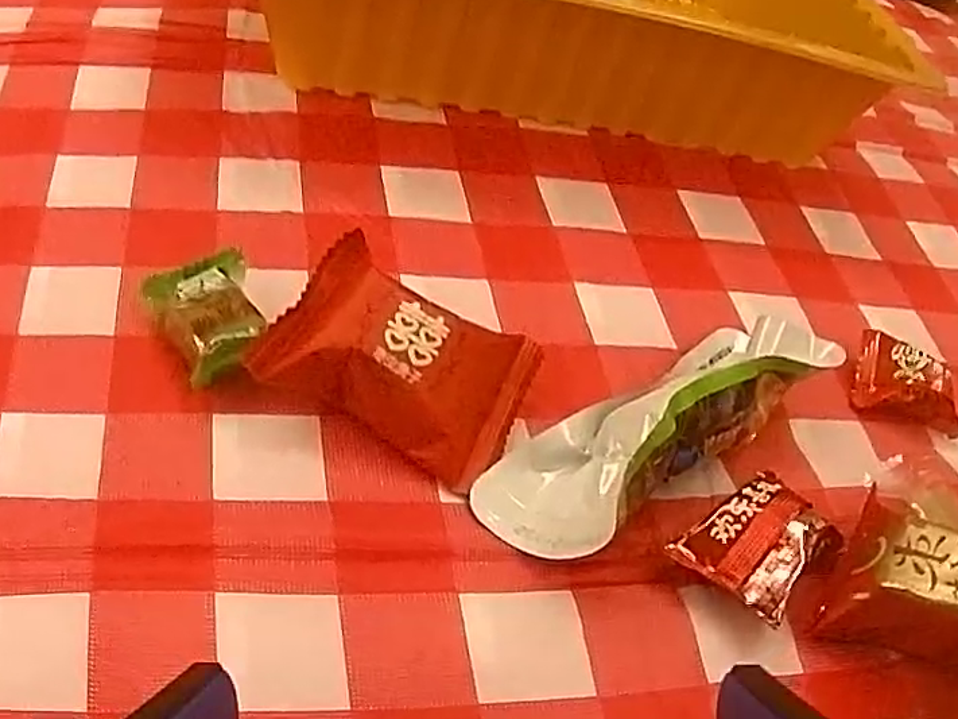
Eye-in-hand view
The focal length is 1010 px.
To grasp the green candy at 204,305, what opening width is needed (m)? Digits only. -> 0.025
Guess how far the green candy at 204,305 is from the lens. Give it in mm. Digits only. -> 255
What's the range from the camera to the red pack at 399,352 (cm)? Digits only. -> 24.1
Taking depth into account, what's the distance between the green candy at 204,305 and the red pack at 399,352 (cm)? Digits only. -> 5.6
